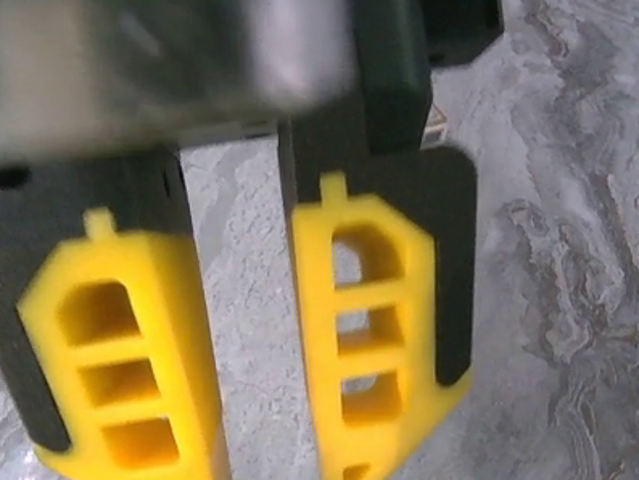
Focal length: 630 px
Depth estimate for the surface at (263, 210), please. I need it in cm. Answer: About 34.3 cm
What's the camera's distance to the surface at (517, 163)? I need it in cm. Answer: About 38.3 cm
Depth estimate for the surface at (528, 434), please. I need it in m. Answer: About 0.273 m
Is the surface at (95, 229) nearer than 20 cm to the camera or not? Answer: Yes
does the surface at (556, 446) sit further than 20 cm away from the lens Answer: Yes
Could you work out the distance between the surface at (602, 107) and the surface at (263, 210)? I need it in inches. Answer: About 9.7 in
